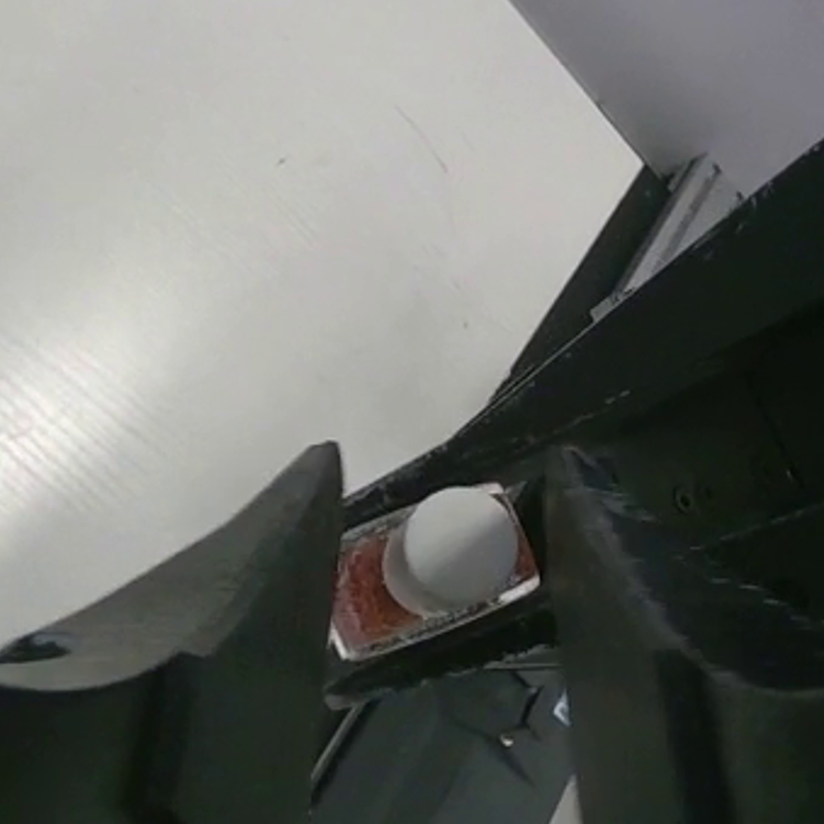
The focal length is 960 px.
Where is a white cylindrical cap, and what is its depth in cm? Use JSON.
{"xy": [450, 557], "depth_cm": 13.3}
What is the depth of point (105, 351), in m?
0.447
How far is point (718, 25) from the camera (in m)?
0.635
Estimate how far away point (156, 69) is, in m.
0.488
